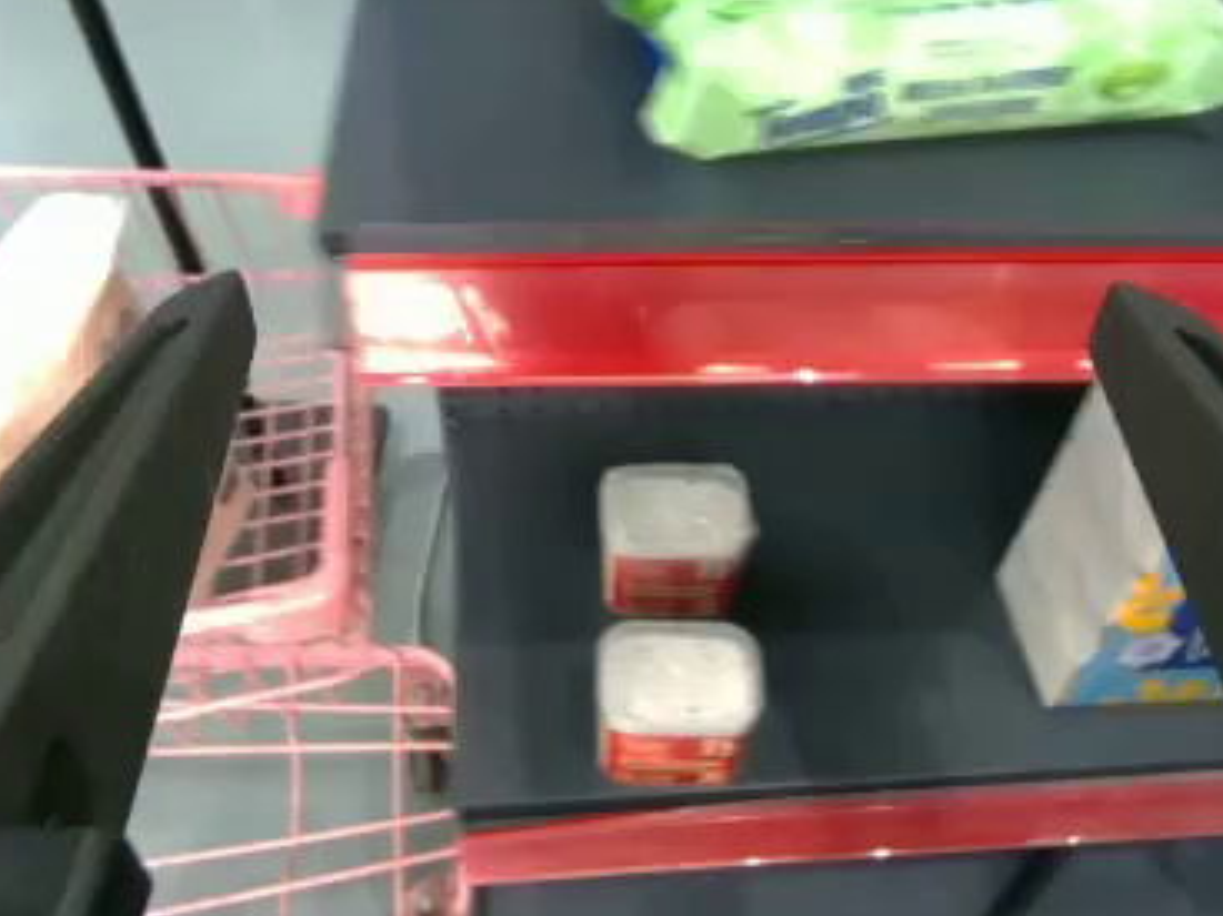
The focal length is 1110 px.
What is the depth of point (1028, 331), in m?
0.327
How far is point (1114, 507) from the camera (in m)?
0.584
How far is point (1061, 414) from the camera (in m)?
0.832
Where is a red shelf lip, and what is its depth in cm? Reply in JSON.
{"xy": [834, 314], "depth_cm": 32.3}
